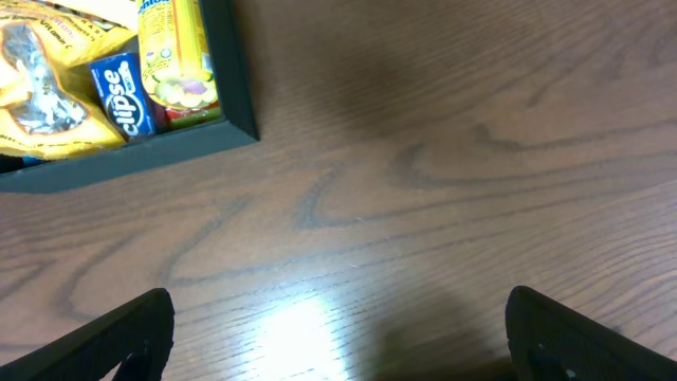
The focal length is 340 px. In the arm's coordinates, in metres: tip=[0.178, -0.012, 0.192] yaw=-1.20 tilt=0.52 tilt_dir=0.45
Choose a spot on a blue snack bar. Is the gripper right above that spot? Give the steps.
Blue snack bar: at (130, 109)
Spot straight below the gripper: (347, 248)
Offset right in the picture: about -0.166 m
Offset up in the picture: about 0.111 m
Picture right, in the arm's axes = (cos(yaw), sin(yaw)) = (cos(-1.20), sin(-1.20)) = (0.362, -0.932)
Picture up, in the arm's axes = (-sin(yaw), cos(yaw)) = (0.932, 0.362)
Move = offset right * picture right + offset up * picture up = -0.166 * (0.362, -0.932) + 0.111 * (0.932, 0.362) = (0.043, 0.195) m
Target = tip + move = (0.178, -0.012) + (0.043, 0.195) = (0.221, 0.183) m
Distance to move = sqrt(0.043^2 + 0.195^2) = 0.200 m
Lined up (within 0.02 m)? 0.200 >= 0.02, so no
